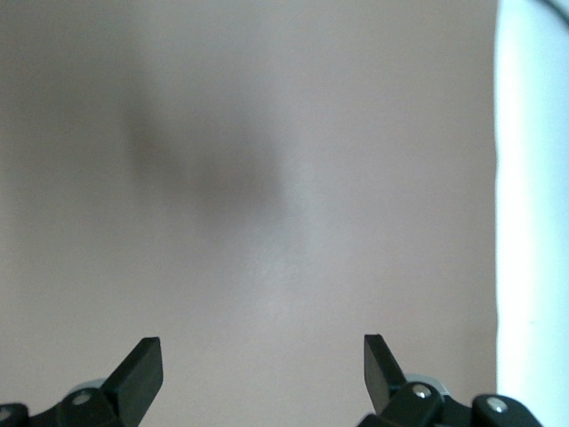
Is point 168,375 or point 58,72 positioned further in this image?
point 168,375

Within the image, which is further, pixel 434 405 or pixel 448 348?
pixel 448 348

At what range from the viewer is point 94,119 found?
0.34m

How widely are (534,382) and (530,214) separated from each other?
213mm

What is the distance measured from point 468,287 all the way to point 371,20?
1.054ft

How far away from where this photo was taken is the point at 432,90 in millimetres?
374

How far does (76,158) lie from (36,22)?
13.0 cm

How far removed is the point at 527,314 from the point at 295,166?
0.34 m

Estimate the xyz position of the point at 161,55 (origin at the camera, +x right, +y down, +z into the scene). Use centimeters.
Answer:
(-12.4, -15.8, 33.9)

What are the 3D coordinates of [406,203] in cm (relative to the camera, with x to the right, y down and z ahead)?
(13.4, -1.3, 38.5)

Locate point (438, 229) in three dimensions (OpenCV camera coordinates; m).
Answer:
(0.174, 0.017, 0.393)

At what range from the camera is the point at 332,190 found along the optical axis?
1.226ft

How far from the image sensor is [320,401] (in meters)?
0.40

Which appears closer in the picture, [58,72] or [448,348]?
[58,72]

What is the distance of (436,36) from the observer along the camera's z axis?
369 millimetres

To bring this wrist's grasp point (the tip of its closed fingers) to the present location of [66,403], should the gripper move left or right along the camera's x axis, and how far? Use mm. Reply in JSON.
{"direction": "left", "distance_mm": 55}

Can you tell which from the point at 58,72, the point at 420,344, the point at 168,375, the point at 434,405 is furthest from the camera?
the point at 420,344

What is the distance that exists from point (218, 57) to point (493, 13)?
305 millimetres

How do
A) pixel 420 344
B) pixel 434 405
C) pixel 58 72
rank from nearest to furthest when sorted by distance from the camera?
pixel 434 405, pixel 58 72, pixel 420 344

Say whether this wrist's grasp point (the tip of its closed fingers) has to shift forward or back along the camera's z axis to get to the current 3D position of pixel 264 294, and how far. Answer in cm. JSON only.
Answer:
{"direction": "forward", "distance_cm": 21.4}

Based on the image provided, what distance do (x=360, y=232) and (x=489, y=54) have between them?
0.24 metres

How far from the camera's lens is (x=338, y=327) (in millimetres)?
392

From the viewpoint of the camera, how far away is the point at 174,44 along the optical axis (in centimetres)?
33.9

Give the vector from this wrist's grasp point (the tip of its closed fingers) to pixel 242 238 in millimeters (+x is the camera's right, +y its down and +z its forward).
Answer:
(-37, -34, 205)

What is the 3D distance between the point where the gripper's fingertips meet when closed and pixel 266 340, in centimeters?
23.5

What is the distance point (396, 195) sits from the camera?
38.3 centimetres

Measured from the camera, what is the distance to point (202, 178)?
0.36 m
